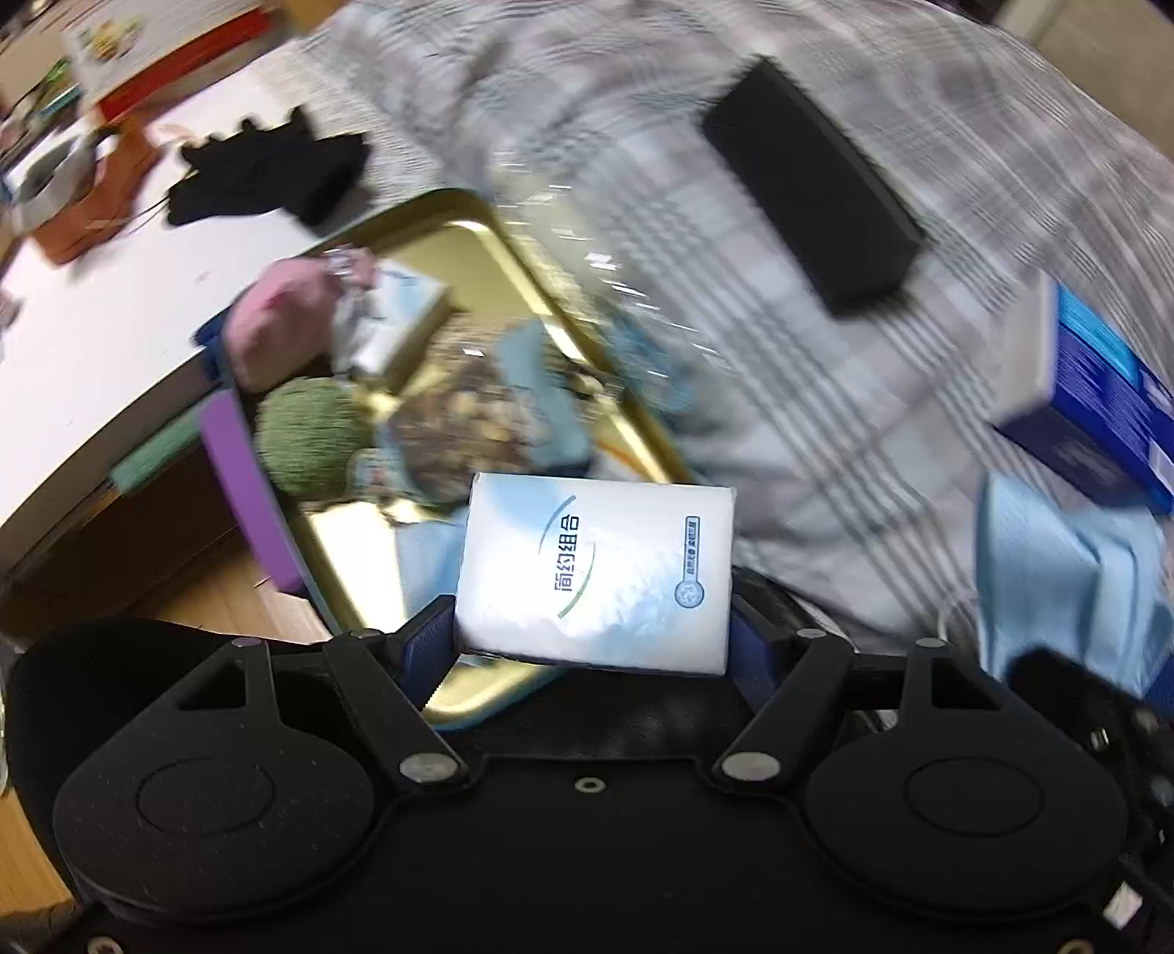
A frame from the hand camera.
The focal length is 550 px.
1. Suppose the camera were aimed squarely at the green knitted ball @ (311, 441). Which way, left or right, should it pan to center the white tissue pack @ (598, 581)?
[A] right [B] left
A
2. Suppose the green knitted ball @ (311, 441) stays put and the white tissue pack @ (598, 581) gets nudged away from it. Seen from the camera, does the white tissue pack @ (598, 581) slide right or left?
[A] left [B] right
B
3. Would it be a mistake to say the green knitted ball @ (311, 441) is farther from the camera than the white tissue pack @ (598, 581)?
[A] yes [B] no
B
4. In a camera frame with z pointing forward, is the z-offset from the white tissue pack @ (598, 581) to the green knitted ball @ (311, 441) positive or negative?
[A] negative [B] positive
B
